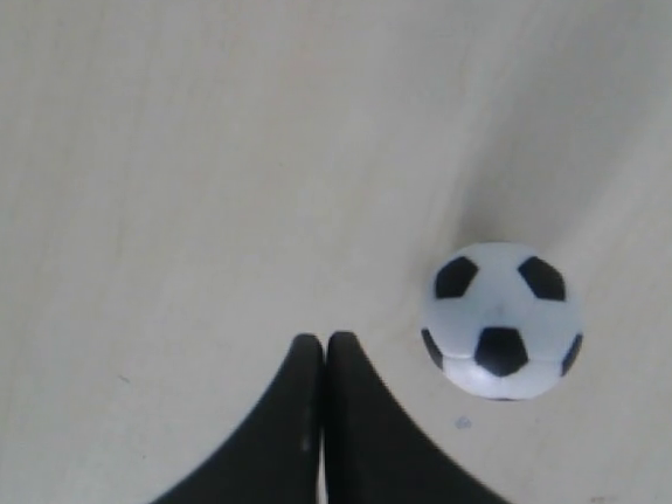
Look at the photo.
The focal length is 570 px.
Pointing the TCP at the soccer ball means moving it in the image up.
The left/right gap between the gripper fingers and the soccer ball measures 34 mm to the right.
The distance from the camera to the soccer ball is 112 mm.
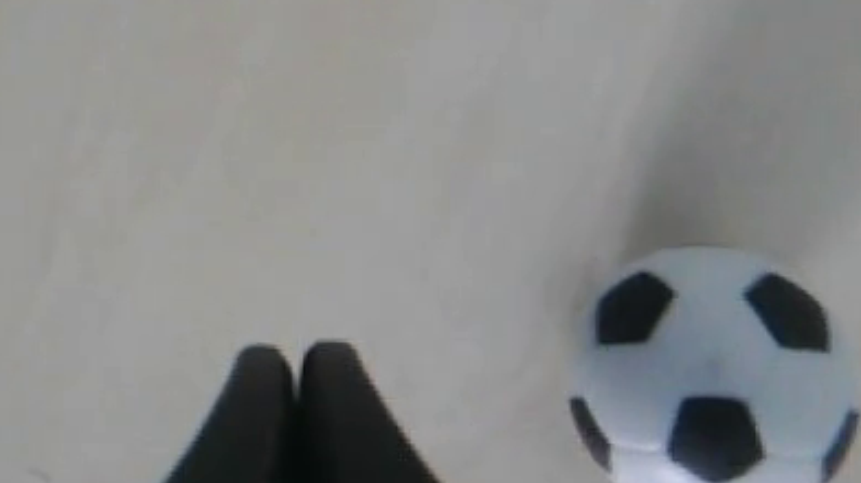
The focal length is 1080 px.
The left/right gap between the gripper fingers and the soccer ball measures 46 mm to the right.
The distance from the camera to the soccer ball is 121 mm.
